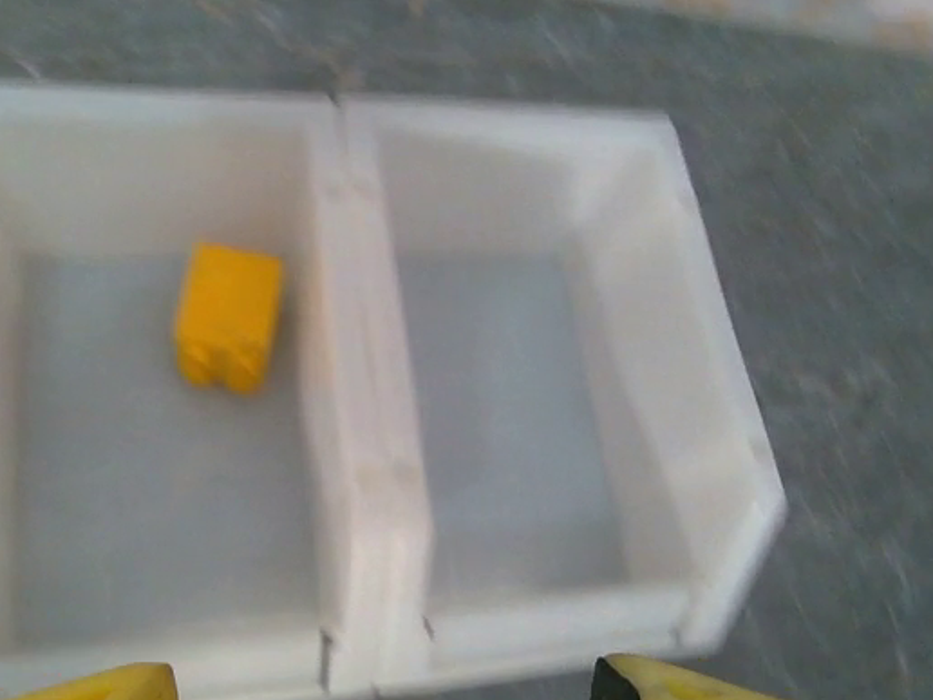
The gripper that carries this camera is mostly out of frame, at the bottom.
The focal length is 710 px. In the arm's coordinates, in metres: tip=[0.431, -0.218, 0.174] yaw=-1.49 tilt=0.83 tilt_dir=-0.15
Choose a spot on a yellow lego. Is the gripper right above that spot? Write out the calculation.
Yellow lego: pixel (232, 286)
Going straight down, the gripper lands at: (284, 693)
Offset right in the image ~ -0.022 m
Offset up in the image ~ 0.131 m
Image right, in the arm's axes = (cos(yaw), sin(yaw)) = (cos(-1.49), sin(-1.49)) = (0.081, -0.997)
Image up, in the arm's axes = (-sin(yaw), cos(yaw)) = (0.997, 0.081)
Move = offset right * image right + offset up * image up = -0.022 * (0.081, -0.997) + 0.131 * (0.997, 0.081) = (0.129, 0.033) m
Goal = tip + move = (0.431, -0.218) + (0.129, 0.033) = (0.560, -0.185) m
Length of the move = sqrt(0.129**2 + 0.033**2) = 0.133 m
Lined up (within 0.02 m)? 0.133 >= 0.02, so no
